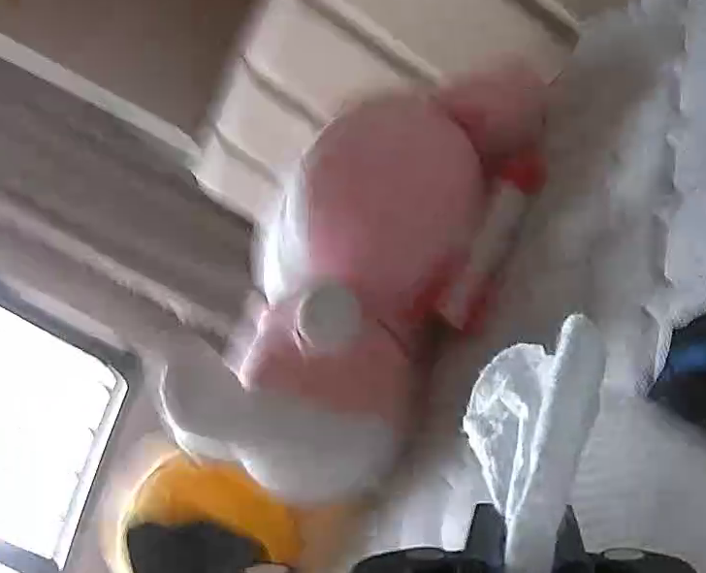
Depth to the spot at pixel (91, 396), please. (in millimetres)
Answer:
2639mm.
Of the two, the spot at pixel (28, 9) and the spot at pixel (394, 430), which is closest to the camera?
Answer:
The spot at pixel (394, 430).
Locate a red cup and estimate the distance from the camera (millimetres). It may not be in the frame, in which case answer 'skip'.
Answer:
skip
Point to the pink plush, then give the depth in millimetres. It may not be in the frame, in which case answer 'skip'.
Answer:
(380, 250), 630mm
